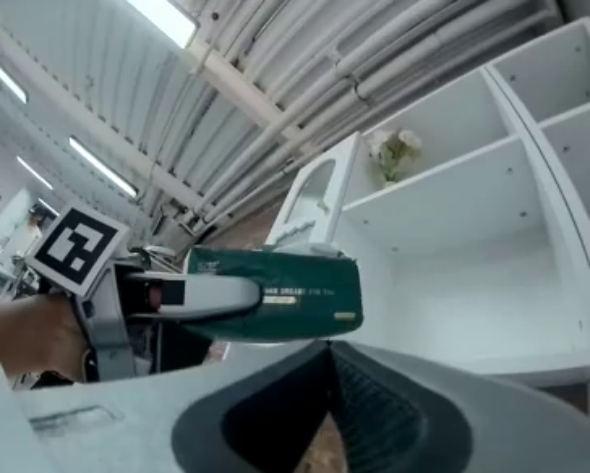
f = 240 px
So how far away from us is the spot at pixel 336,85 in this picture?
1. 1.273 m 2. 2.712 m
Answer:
1. 1.273 m
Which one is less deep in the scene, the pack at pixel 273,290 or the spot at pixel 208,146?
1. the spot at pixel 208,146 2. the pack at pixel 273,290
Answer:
2. the pack at pixel 273,290
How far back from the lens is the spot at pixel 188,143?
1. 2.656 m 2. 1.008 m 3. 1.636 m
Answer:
1. 2.656 m
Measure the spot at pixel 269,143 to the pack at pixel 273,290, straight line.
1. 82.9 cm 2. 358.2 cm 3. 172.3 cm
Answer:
3. 172.3 cm
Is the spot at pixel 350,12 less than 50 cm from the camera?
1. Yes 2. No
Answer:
2. No
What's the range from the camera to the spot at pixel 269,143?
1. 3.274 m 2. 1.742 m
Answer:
2. 1.742 m
